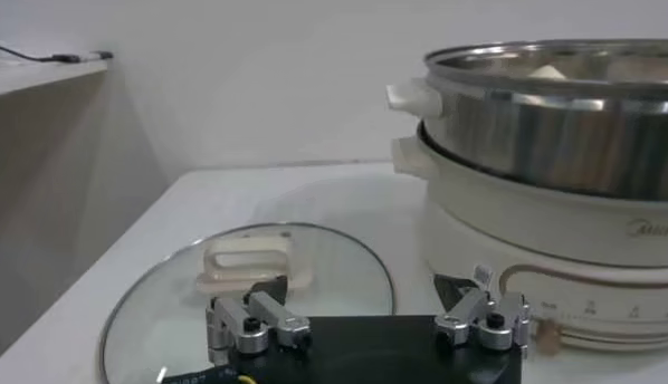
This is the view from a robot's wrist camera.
the spot at pixel (89, 366) z-depth = 33 cm
depth reading for the spot at pixel (17, 335) = 94 cm
the spot at pixel (78, 343) compared to the spot at pixel (228, 165), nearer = the spot at pixel (78, 343)
distance camera to the spot at pixel (144, 205) = 77 cm
